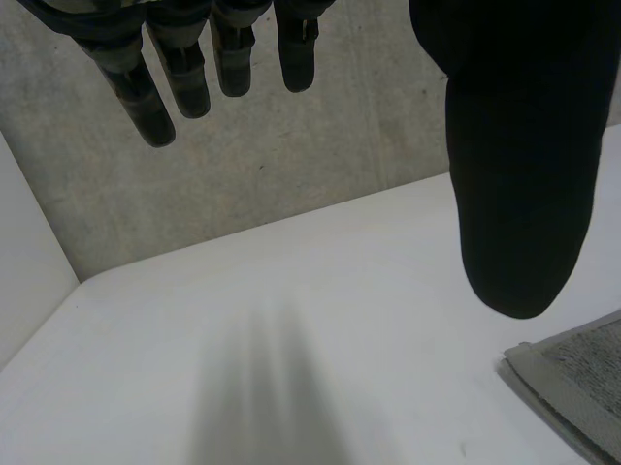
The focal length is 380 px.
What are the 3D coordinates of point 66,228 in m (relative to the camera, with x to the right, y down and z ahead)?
(-0.410, -0.013, 0.633)

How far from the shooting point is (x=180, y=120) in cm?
60.9

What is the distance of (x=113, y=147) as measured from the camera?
0.61 metres

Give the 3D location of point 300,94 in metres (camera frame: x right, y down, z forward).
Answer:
(-0.018, -0.234, 0.629)

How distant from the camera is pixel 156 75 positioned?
58.3 cm

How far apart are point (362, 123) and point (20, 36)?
52.5 centimetres

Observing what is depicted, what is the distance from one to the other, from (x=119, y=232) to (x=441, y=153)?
59.2 cm

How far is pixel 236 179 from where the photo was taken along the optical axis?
65.6 centimetres

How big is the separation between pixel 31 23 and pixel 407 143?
60.5 cm

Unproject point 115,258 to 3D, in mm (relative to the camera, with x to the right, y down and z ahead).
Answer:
(-341, 39, 661)

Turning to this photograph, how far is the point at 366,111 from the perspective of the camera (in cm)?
65.8

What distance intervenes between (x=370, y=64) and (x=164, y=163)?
0.38 m

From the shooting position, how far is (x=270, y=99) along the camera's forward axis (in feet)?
2.05

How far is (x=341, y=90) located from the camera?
63.9cm

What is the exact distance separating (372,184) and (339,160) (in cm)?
7.8

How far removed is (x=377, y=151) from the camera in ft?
2.24

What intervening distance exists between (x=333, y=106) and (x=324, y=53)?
0.08 meters

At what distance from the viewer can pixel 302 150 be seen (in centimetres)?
66.0
